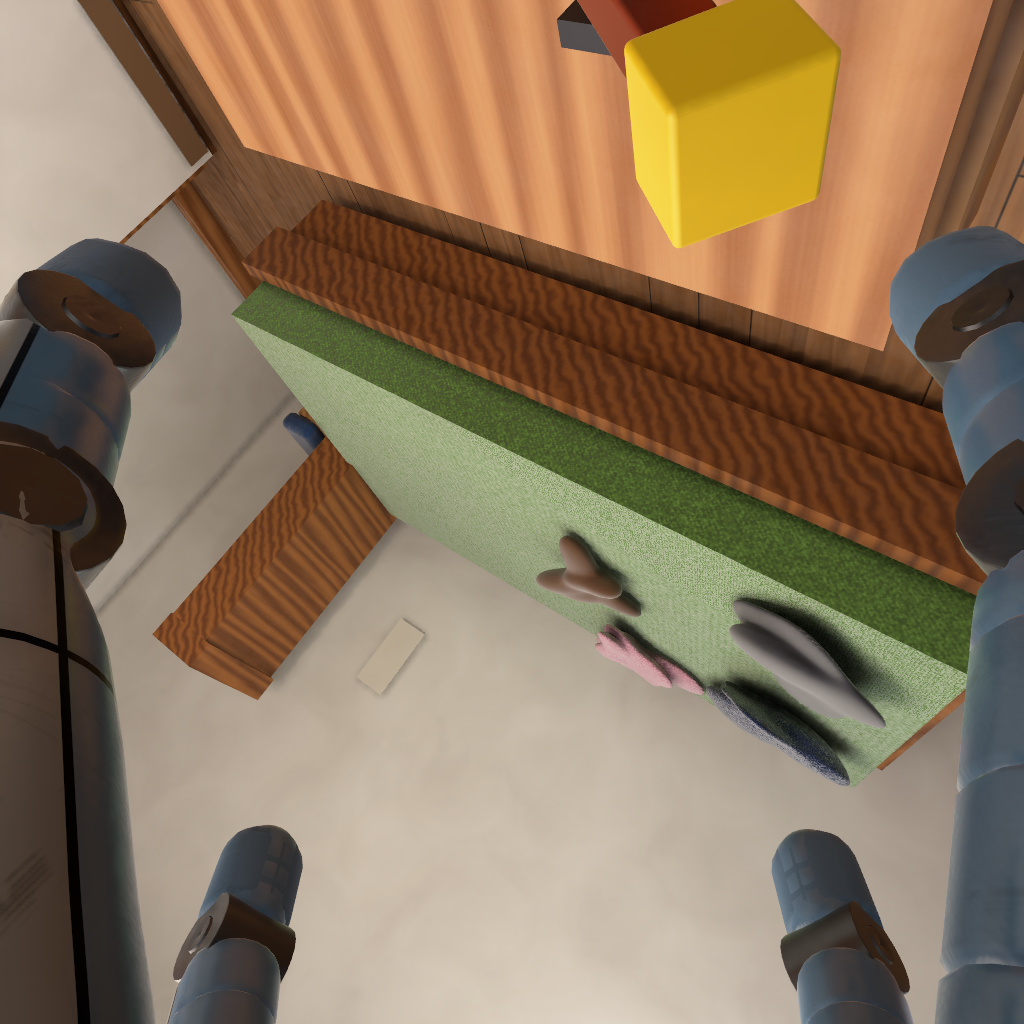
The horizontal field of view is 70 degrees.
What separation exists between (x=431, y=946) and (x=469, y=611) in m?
1.22

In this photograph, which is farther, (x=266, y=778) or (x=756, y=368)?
(x=266, y=778)

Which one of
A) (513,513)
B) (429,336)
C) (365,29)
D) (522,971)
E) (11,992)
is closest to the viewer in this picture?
(11,992)

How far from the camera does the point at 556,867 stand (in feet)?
8.30

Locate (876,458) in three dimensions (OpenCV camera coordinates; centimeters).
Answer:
(70.4, -10.3, 141.1)

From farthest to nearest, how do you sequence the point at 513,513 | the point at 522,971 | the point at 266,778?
the point at 266,778 > the point at 522,971 > the point at 513,513

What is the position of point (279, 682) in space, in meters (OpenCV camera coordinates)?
(-0.991, 0.726, 3.113)

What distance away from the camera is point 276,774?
2920mm

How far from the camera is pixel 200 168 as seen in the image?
2539 millimetres

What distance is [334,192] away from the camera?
2.30m

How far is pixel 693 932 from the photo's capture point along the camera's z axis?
2348 millimetres

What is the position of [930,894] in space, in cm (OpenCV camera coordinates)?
(129.2, 118.1, 225.5)

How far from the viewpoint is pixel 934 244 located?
101 millimetres

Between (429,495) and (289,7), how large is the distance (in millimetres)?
2020

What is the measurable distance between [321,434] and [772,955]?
245.5 cm

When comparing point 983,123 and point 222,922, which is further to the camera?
point 983,123

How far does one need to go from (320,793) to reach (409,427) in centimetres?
163.6

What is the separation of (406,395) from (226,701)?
6.379ft

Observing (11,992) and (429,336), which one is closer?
(11,992)

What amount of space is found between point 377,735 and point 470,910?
2.398 ft

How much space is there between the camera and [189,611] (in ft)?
8.81

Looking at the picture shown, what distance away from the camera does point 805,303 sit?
436 mm

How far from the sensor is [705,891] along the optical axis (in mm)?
2394
